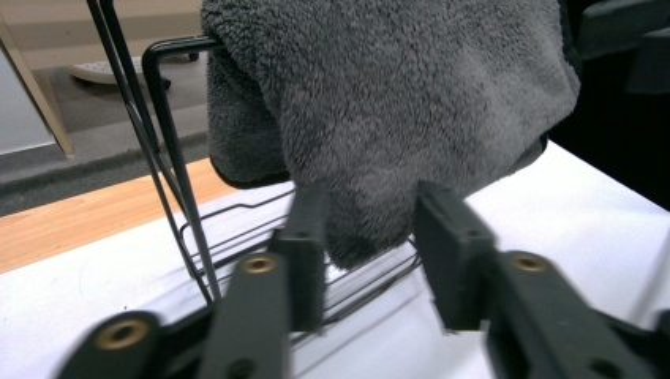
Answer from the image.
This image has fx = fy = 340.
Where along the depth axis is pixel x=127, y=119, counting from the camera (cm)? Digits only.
143.3
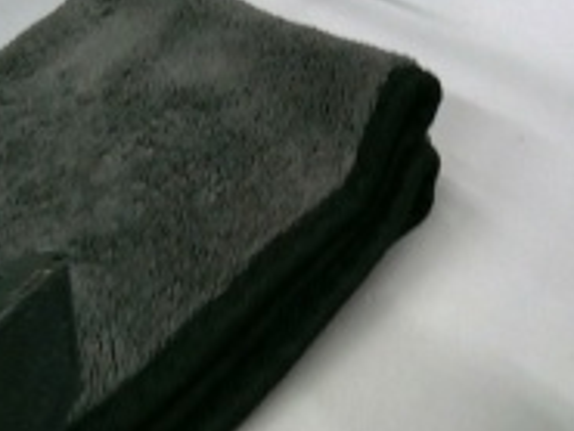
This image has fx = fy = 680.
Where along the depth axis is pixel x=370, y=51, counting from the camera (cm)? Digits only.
16.5
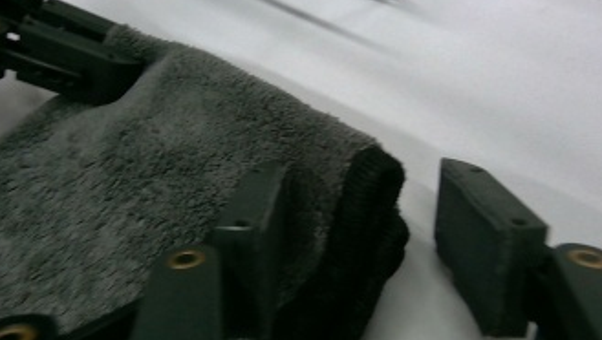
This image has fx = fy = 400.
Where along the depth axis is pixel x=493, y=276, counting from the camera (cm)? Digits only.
7.1
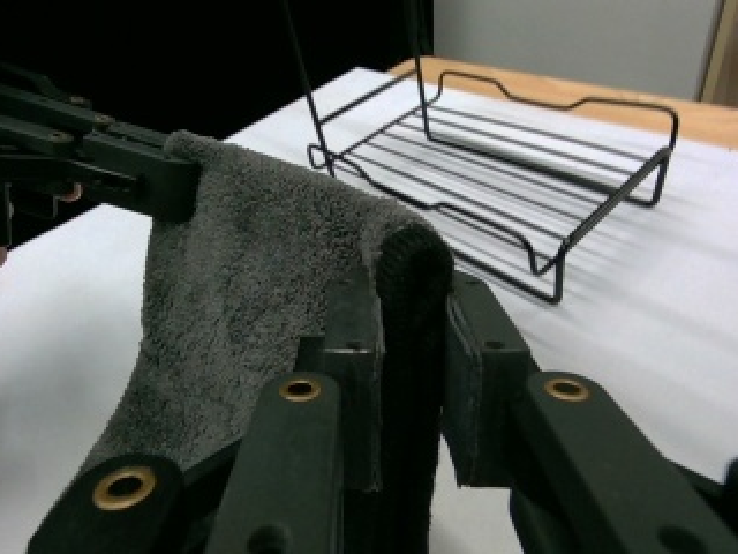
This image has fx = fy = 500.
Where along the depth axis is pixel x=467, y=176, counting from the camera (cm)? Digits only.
38.8
